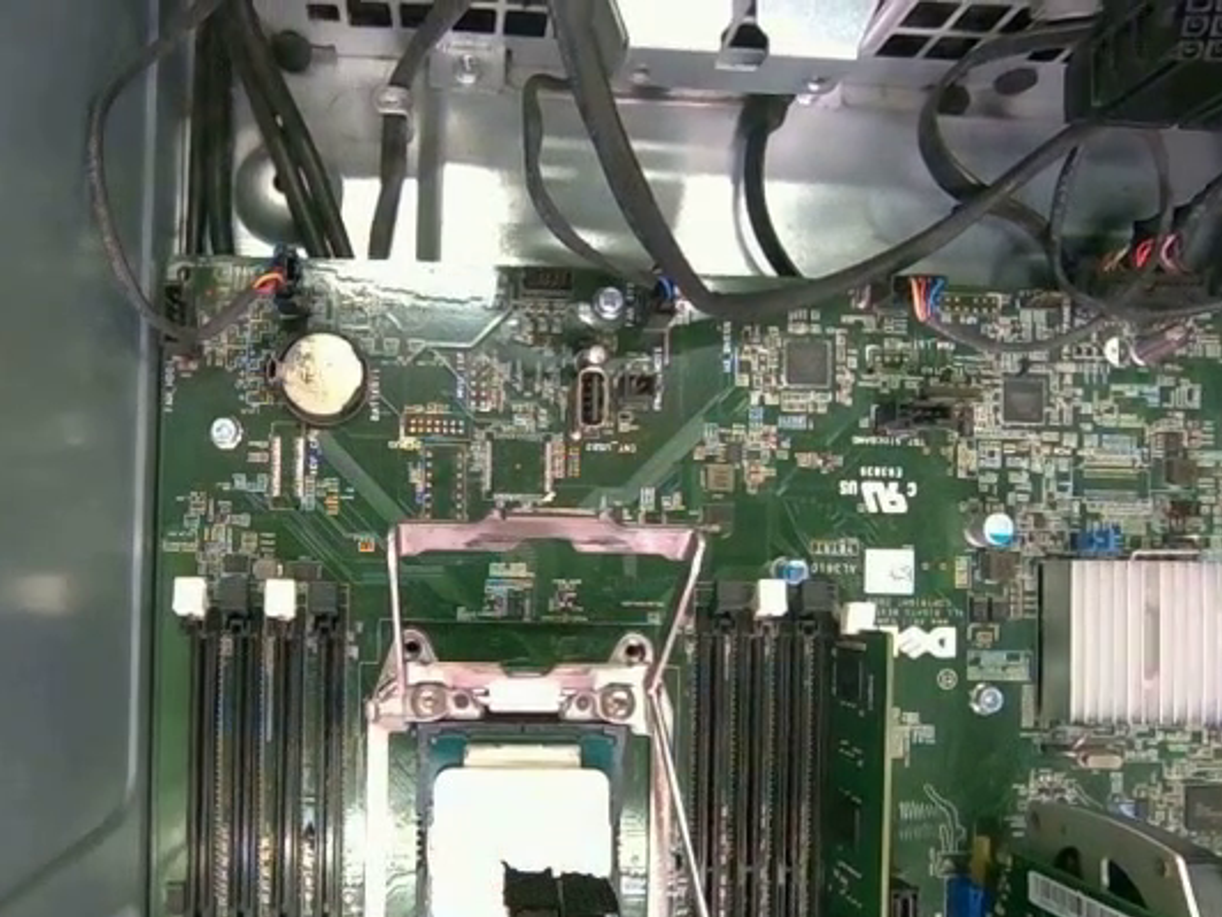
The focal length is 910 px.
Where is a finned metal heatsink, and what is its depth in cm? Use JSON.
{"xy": [1138, 630], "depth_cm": 22.9}
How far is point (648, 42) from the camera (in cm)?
14.9
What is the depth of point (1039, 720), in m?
0.237
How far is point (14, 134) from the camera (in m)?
0.156
